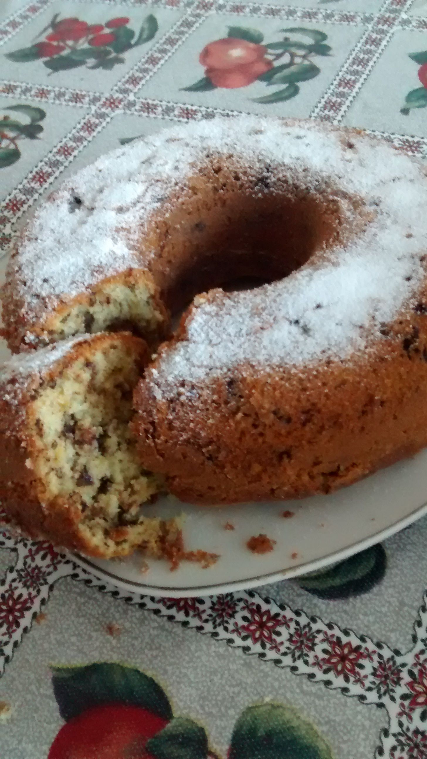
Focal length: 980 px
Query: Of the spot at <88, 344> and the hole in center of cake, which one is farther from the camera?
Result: the hole in center of cake
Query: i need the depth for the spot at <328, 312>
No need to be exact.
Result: 0.37 m
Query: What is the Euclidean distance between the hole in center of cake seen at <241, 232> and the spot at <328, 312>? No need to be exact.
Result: 0.09 m
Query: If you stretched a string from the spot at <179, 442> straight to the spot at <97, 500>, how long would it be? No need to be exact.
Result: 0.04 m
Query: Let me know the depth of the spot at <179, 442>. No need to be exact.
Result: 0.36 m
